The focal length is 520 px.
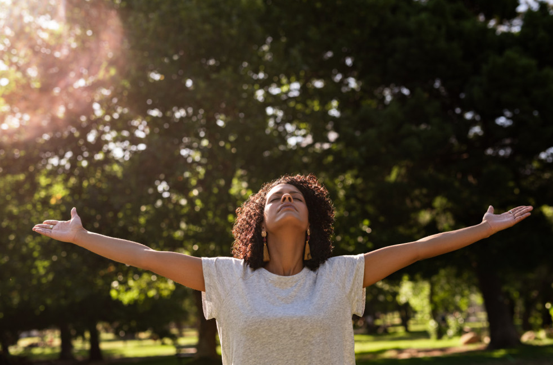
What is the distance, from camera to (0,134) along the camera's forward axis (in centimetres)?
1479

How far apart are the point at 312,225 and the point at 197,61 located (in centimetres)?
1237

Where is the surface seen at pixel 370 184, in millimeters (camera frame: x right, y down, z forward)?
(2887, 69, 16075)

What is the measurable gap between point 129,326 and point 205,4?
2233 centimetres

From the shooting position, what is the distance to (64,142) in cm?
1531

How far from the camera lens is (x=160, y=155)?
44.4 feet

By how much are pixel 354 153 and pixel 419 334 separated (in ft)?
114

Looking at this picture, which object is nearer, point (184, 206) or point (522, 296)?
point (184, 206)

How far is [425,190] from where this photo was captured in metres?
17.4

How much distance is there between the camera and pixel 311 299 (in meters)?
2.71

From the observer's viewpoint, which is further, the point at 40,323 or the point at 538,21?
the point at 40,323

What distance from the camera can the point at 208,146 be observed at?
1461cm

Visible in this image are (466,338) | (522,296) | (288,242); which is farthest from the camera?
(522,296)

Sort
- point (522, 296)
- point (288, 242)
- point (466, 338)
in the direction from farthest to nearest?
1. point (522, 296)
2. point (466, 338)
3. point (288, 242)

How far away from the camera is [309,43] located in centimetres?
1639

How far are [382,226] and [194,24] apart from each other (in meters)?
8.45

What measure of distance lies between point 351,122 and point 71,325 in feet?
75.4

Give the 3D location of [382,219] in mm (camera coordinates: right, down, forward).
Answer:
(3418, 1173, 16825)

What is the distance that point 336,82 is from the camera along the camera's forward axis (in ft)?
56.6

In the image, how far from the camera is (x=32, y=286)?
1519cm

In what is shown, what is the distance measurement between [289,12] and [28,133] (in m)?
8.57

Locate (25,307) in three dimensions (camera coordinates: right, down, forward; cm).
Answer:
(-1265, 629, 2645)
